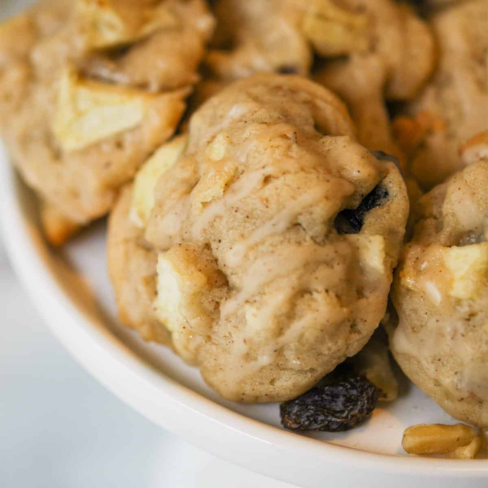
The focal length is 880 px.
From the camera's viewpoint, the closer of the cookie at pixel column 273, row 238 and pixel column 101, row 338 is the cookie at pixel column 273, row 238.
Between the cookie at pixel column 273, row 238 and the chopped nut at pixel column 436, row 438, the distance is 41 mm.
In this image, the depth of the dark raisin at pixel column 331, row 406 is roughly 144 mm.
